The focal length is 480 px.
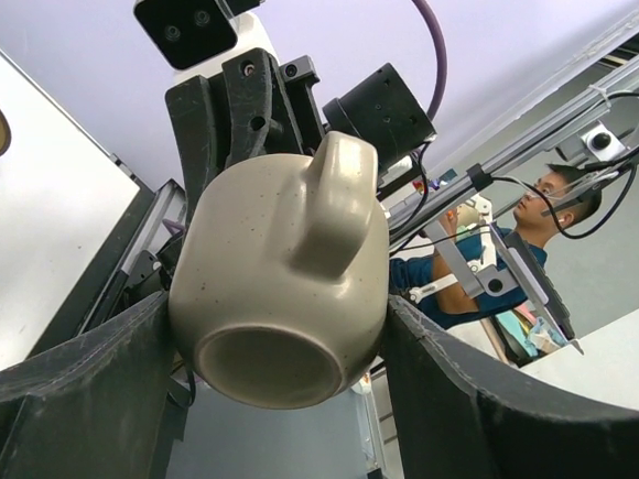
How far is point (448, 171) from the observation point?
2.735 ft

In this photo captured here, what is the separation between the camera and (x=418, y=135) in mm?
297

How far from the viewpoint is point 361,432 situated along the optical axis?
2.744 ft

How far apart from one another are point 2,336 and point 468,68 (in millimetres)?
721

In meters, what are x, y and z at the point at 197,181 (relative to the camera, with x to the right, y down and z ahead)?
(-0.053, -0.025, 0.204)

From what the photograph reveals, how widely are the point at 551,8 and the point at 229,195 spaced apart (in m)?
0.79

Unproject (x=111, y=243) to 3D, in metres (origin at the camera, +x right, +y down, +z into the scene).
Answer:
(-0.249, 0.005, 0.558)

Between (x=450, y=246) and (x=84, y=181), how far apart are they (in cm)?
56.9

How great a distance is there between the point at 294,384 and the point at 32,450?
0.07 metres

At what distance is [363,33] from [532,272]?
0.40 metres

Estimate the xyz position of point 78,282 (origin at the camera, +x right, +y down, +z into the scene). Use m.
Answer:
(-0.248, 0.044, 0.476)

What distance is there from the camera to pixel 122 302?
1.657ft

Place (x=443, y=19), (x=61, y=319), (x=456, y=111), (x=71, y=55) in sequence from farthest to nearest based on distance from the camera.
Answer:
(x=456, y=111) > (x=443, y=19) > (x=71, y=55) > (x=61, y=319)

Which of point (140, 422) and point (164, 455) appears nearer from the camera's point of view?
point (140, 422)

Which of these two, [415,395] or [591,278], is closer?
[415,395]

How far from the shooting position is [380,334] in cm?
12.9

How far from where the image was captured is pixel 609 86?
685mm

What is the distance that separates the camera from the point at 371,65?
71.8 cm

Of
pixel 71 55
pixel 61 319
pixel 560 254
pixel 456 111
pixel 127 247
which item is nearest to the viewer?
pixel 61 319

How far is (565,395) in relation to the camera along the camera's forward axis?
0.07 m

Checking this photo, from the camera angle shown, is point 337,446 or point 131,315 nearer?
point 131,315

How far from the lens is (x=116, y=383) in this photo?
9.6cm

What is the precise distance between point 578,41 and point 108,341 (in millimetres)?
876
